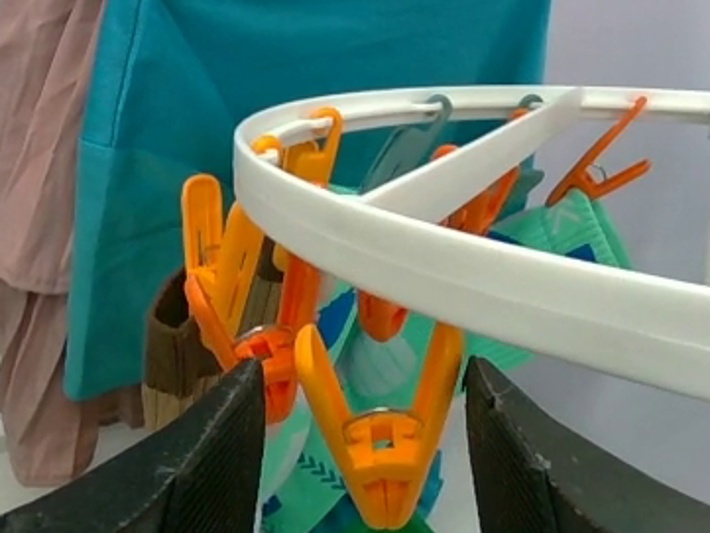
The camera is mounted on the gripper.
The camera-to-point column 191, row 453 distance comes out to 9.9 centimeters.
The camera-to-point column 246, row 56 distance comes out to 35.4 centimeters.
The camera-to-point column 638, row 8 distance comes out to 66.4 centimeters.
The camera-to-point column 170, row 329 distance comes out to 25.5 centimeters.
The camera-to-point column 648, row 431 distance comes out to 72.3 centimeters.
